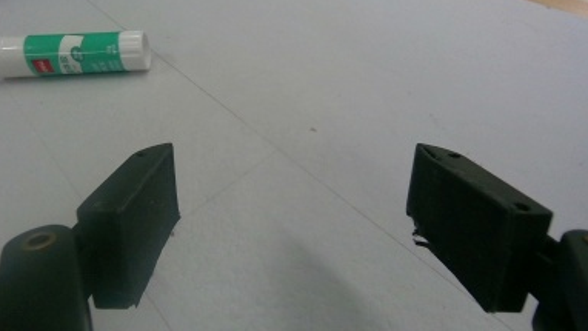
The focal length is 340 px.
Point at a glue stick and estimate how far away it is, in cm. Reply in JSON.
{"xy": [108, 51], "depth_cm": 20.7}
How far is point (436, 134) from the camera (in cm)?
19.4
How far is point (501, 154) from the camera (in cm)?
18.6
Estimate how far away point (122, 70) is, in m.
0.22
